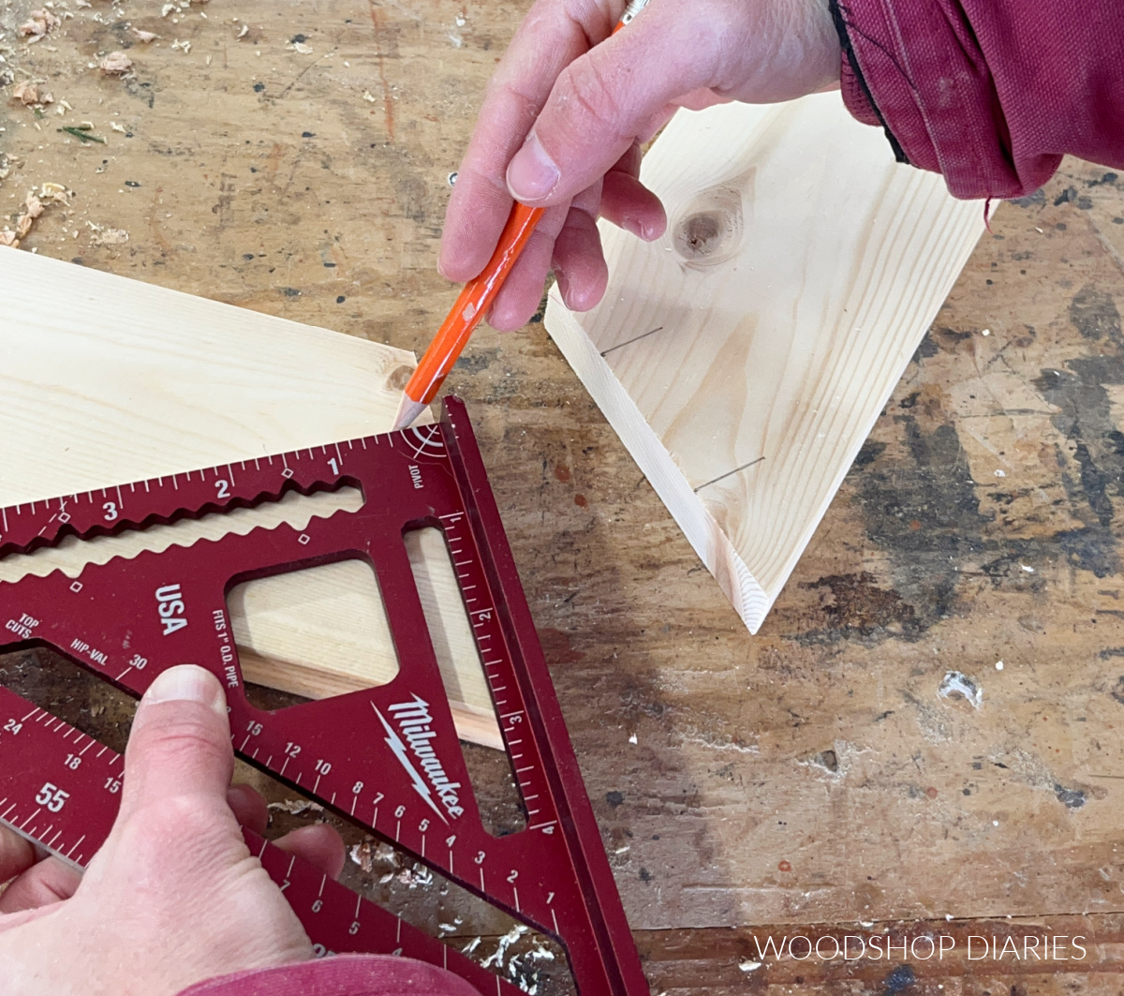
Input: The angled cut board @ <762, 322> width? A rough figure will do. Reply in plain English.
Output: In reality, the angled cut board @ <762, 322> is 9 cm wide.
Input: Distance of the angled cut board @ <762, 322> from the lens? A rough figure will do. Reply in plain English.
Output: In this image, the depth of the angled cut board @ <762, 322> is roughly 31 cm.
